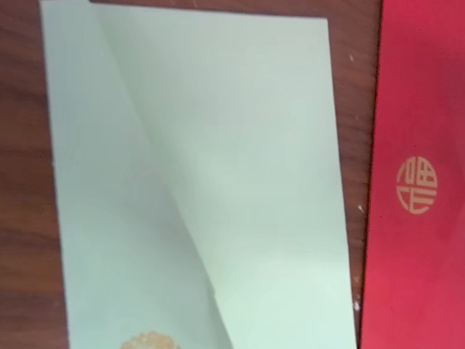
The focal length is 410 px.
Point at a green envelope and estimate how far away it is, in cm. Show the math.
Pixel: (190, 98)
Edges: (61, 243), (344, 218)
Size in the image = √((344 − 61)² + (243 − 218)²) = 284 px
Actual size ≈ 11.1 cm
Depth = focal length × actual size / size in the image = 410 × 11.1 / 284 = 16.0 cm
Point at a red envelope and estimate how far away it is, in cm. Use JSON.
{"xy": [436, 329], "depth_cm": 20.6}
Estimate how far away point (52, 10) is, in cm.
13.1
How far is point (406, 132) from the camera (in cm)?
20.1
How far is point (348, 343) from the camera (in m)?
0.18
